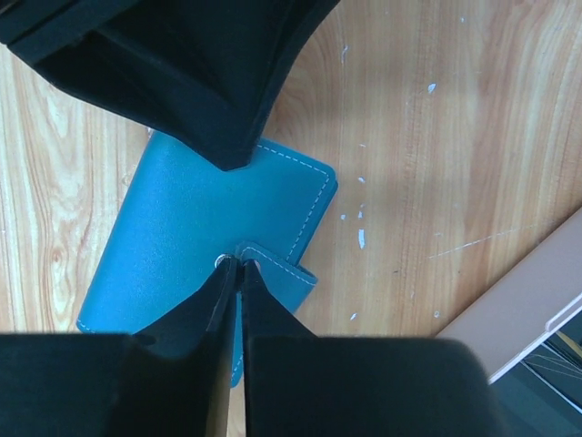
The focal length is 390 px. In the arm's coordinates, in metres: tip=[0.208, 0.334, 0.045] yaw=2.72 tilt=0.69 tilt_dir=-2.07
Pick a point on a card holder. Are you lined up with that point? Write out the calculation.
Card holder: at (202, 213)
Spot straight below the gripper: (236, 248)
Error right in the image ≈ -0.014 m
Error up in the image ≈ 0.019 m
Image right, in the arm's axes = (cos(yaw), sin(yaw)) = (cos(2.72), sin(2.72)) = (-0.912, 0.409)
Image up, in the arm's axes = (-sin(yaw), cos(yaw)) = (-0.409, -0.912)
Move = error right × image right + error up × image up = -0.014 × (-0.912, 0.409) + 0.019 × (-0.409, -0.912) = (0.005, -0.023) m
Target = tip + move = (0.208, 0.334) + (0.005, -0.023) = (0.213, 0.311) m
Length of the move = √(0.005² + (-0.023)²) = 0.024 m
Lined up (within 0.02 m)? 0.024 ≥ 0.02, so no
